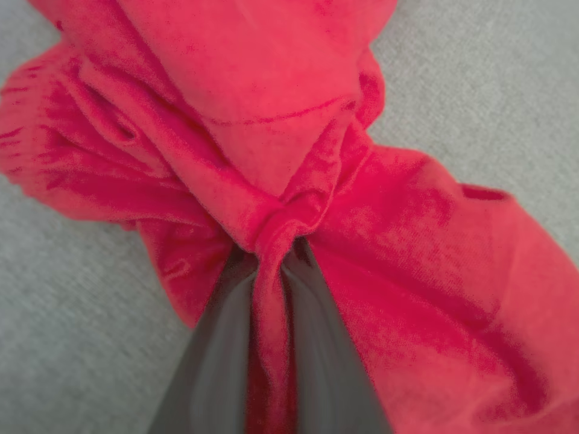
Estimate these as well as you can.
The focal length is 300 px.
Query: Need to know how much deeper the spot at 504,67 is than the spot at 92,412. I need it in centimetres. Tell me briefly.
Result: 5.9 cm.
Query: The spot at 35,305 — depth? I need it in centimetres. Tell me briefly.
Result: Roughly 7.1 cm.
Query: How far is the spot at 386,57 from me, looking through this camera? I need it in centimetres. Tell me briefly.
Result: I'd say 11.3 cm.
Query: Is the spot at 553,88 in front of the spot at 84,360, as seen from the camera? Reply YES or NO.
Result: NO
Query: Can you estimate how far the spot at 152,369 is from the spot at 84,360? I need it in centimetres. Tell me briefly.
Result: I'd say 1.8 cm.
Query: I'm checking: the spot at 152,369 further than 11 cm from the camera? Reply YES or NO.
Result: NO
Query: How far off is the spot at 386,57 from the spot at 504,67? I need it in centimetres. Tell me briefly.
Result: ~6.1 cm
